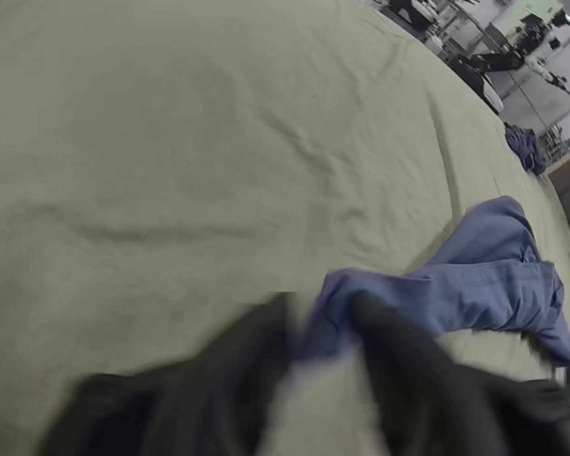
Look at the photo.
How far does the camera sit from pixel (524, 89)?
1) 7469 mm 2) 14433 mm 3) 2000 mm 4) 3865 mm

3

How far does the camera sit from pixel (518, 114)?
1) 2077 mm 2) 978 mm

1

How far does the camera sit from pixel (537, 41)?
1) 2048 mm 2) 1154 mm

2

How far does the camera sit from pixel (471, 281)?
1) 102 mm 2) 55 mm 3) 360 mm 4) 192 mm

4

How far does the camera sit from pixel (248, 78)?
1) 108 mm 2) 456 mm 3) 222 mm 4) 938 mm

3

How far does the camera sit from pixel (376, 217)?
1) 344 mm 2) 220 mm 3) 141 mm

2

